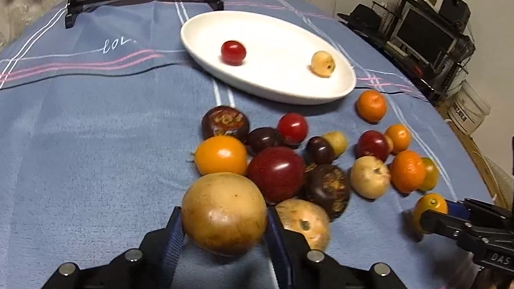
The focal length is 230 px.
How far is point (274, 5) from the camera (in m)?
0.523
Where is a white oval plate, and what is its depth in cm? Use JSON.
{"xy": [274, 70], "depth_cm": 29.3}
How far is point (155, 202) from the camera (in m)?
0.154
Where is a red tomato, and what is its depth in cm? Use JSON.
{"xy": [293, 127], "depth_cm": 20.0}
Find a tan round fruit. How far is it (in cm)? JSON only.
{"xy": [224, 210], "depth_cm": 10.3}
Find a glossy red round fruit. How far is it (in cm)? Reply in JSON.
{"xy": [233, 51], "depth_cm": 26.4}
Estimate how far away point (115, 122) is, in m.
0.195
